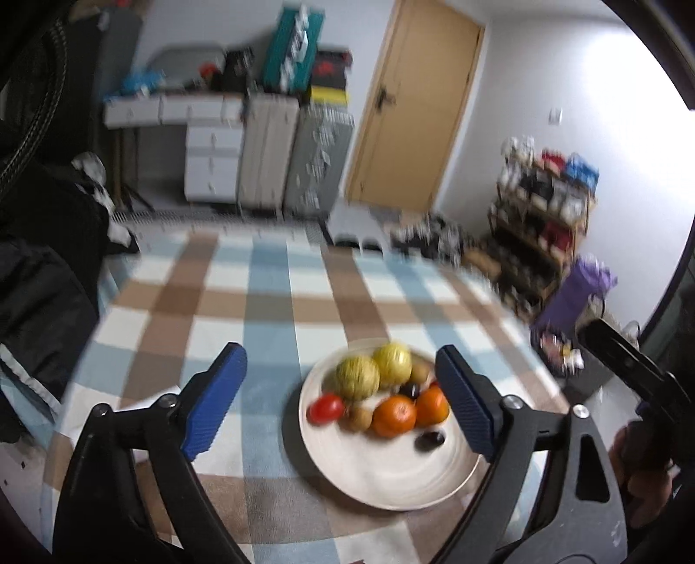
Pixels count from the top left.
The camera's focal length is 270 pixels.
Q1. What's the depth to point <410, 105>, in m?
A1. About 2.33 m.

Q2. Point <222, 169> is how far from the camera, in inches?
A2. Roughly 67 in.

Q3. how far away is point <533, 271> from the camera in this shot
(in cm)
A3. 155 cm.

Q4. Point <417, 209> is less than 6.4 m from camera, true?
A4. Yes

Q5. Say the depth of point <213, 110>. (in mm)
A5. Depth: 1435 mm.

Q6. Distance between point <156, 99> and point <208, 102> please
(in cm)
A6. Around 42 cm, point to point.

